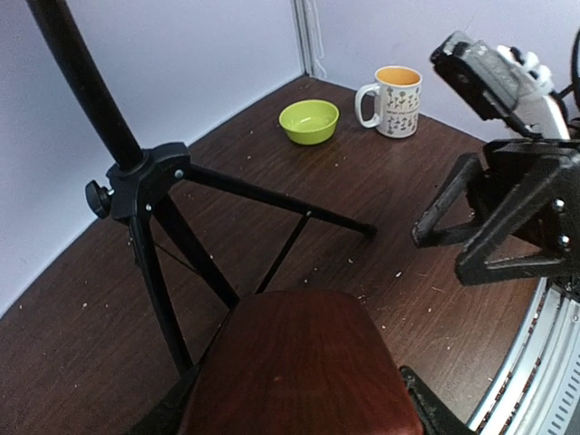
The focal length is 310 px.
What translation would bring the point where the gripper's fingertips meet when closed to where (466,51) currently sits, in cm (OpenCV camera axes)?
(8.8, -14.6, 3.4)

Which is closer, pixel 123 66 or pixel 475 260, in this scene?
pixel 475 260

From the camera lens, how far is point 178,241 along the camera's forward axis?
0.235m

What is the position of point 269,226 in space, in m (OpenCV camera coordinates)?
(-0.043, -0.001, 0.472)

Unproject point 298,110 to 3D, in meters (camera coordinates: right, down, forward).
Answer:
(0.002, -0.237, 0.591)

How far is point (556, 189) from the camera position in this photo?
11.0 cm

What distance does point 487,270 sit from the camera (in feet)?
0.438

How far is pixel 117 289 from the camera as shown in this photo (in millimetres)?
439

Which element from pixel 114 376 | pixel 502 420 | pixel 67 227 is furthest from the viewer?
pixel 67 227

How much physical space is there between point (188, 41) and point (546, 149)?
2.127ft

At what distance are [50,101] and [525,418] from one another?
854mm

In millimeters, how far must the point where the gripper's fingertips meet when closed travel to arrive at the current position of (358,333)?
26

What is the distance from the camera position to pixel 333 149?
1.848ft

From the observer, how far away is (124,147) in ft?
0.529

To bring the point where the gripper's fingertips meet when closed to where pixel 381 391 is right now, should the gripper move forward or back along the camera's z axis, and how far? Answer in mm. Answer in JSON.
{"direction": "back", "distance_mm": 26}

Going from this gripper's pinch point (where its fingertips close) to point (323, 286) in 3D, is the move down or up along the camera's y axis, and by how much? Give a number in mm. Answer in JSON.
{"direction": "down", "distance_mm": 26}

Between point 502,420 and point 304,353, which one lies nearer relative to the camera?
point 304,353

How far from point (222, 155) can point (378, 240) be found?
1.185ft

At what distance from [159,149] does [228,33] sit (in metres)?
0.564

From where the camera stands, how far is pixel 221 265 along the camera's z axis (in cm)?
44.1

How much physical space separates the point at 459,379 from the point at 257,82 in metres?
0.755

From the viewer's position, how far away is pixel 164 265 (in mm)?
455

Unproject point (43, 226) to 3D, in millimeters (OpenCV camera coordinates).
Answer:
(-523, -1, 476)

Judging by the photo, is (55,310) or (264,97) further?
(264,97)

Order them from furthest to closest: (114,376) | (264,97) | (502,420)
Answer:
1. (264,97)
2. (114,376)
3. (502,420)

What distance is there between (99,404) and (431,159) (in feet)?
2.225

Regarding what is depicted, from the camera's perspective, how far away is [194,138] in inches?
26.14
